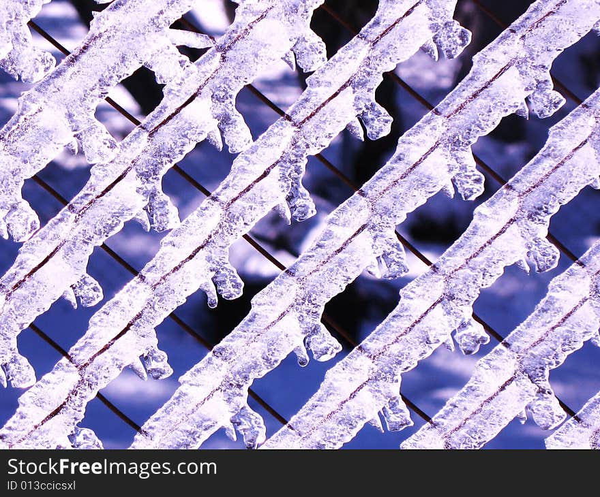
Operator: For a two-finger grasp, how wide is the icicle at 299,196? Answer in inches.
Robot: About 0.6 inches.
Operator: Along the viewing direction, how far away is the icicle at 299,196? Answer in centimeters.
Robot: About 73.1 centimeters.
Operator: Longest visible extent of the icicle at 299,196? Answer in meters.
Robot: About 0.037 meters.
